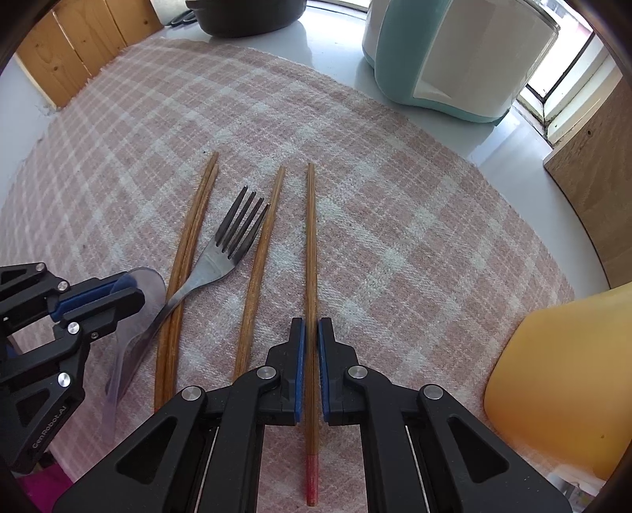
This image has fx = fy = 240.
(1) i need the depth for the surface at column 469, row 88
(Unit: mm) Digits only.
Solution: 122
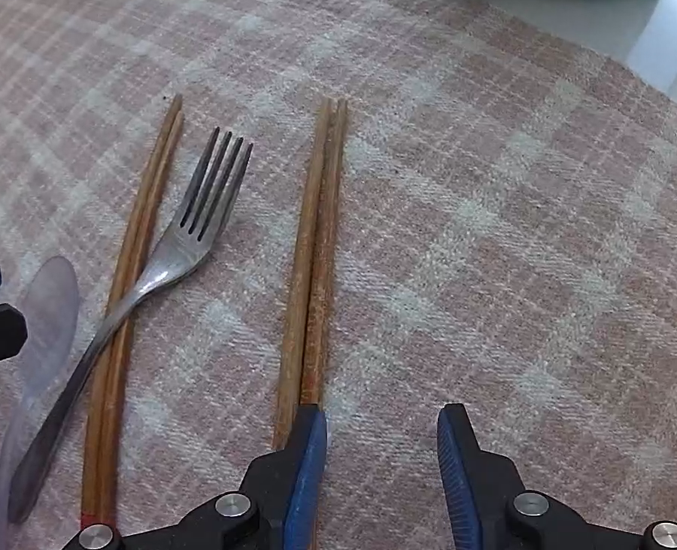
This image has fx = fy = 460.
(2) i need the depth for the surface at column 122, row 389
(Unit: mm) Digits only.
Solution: 148
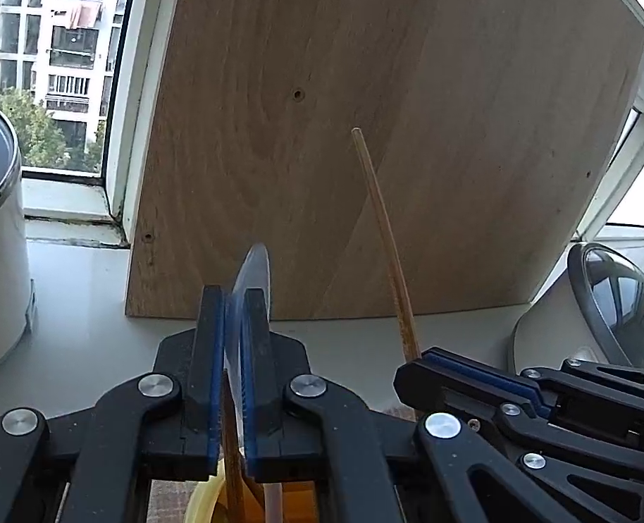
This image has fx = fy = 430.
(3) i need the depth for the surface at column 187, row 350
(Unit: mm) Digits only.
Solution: 93
